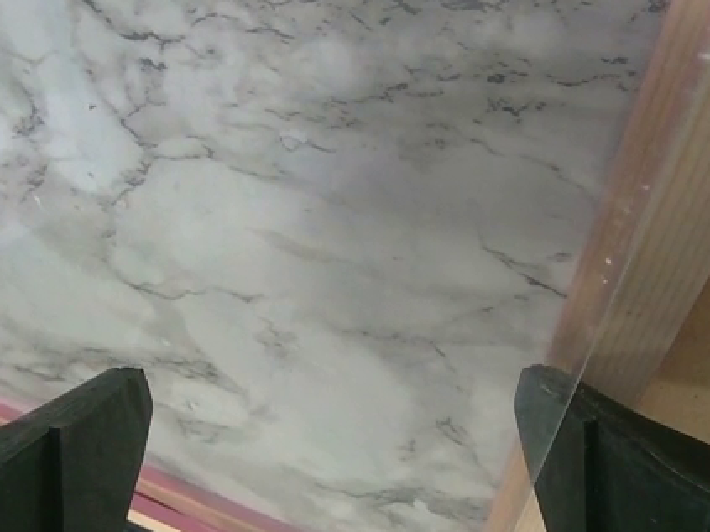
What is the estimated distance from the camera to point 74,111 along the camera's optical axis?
17.6 centimetres

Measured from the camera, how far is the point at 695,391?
0.475 feet

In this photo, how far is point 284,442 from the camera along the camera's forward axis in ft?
0.801

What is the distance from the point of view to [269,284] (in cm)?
19.0

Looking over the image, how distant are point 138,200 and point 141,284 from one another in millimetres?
37

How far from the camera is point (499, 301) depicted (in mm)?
160

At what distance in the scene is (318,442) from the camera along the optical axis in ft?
0.770

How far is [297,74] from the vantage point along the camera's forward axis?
0.142 m

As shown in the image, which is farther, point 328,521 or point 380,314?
point 328,521

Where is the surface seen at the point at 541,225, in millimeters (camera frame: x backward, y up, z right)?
(-142, 9, 40)

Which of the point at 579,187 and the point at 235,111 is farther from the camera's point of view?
the point at 235,111

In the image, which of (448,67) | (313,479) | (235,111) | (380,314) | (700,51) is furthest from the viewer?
(313,479)

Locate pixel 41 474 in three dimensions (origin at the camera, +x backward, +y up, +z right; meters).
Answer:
(-0.097, -0.031, -0.047)

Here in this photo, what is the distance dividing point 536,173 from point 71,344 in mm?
203

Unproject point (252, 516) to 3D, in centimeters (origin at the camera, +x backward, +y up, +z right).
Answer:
(-29.6, -11.4, -4.7)

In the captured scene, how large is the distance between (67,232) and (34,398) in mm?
138

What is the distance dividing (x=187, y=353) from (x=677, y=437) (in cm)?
17.2

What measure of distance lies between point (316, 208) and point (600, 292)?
0.070 meters

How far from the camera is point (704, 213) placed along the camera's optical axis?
0.348ft

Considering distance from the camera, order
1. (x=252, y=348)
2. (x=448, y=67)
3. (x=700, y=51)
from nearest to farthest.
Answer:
(x=700, y=51) → (x=448, y=67) → (x=252, y=348)

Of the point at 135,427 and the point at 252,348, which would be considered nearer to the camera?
the point at 135,427

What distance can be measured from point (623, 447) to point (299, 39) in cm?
9.8

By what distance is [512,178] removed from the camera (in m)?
0.138
